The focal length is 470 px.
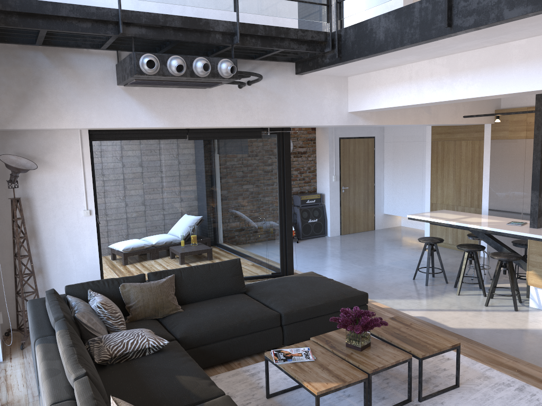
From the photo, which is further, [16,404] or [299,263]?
[299,263]

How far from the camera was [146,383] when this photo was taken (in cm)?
295

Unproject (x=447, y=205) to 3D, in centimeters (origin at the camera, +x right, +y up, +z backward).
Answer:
(324, 9, -861)

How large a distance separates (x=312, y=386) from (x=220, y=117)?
130 inches

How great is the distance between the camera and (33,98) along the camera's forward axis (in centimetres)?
433

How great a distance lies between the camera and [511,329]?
16.5 feet

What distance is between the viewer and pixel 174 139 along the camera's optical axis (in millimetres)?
6019

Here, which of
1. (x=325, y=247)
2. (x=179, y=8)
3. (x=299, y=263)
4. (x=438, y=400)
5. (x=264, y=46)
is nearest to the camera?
(x=438, y=400)

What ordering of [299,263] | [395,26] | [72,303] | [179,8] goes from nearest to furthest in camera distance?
[72,303], [395,26], [179,8], [299,263]

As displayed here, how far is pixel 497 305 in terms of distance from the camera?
5718 mm

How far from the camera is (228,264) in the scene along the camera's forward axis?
4716 millimetres

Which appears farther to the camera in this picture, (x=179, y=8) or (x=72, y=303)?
(x=179, y=8)

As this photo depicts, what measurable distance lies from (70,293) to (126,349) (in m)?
1.04

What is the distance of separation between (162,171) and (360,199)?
18.3 ft

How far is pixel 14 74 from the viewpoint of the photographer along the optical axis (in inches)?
167

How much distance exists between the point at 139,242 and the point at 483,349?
415 cm

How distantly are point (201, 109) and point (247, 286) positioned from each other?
6.51ft

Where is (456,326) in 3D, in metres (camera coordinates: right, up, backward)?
(2.03, -1.27, -5.13)

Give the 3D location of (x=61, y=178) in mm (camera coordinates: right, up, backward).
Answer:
(-2182, 325, -4879)

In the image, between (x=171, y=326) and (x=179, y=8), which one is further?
(x=179, y=8)

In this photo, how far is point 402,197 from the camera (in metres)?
10.3

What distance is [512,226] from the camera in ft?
19.5

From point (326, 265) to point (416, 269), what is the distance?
61.7 inches
